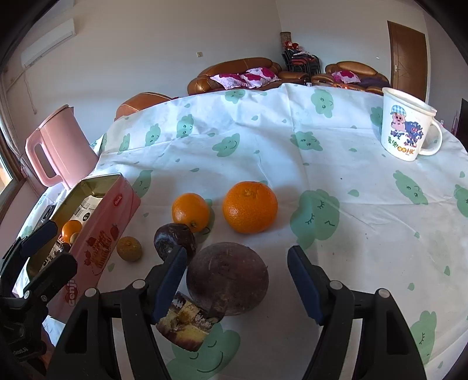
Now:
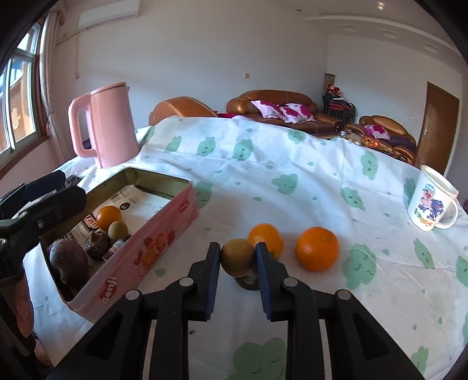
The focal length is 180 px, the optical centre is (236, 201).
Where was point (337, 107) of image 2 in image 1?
[300, 61]
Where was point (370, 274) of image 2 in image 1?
[331, 226]
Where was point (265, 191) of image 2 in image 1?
[204, 159]
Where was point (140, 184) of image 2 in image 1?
[97, 192]
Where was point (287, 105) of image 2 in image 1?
[248, 72]
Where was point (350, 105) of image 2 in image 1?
[313, 57]
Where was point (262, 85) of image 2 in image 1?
[218, 59]
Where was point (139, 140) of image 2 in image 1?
[96, 151]
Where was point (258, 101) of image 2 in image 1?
[217, 76]
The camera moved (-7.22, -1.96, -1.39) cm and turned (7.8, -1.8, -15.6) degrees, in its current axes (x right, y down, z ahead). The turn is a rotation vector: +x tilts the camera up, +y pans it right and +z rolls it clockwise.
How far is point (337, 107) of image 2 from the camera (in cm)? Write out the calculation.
In image 1: (300, 61)
Lens distortion: too large to triangulate
Depth by eye: about 303.1 cm
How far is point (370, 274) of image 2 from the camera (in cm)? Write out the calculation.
In image 1: (331, 226)
Lens distortion: too large to triangulate
Depth by eye: about 14.3 cm
